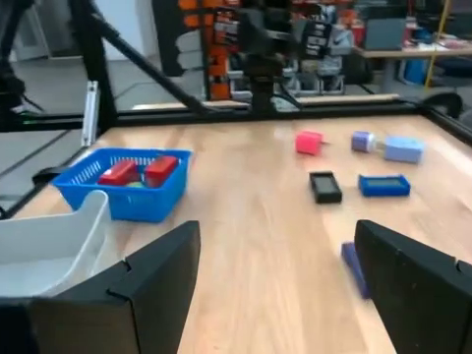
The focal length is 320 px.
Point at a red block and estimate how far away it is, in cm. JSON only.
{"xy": [121, 175], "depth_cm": 42.1}
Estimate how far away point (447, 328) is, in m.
0.06
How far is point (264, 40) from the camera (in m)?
0.43
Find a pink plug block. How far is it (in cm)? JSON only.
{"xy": [309, 139], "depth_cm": 54.7}
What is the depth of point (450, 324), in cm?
6.2
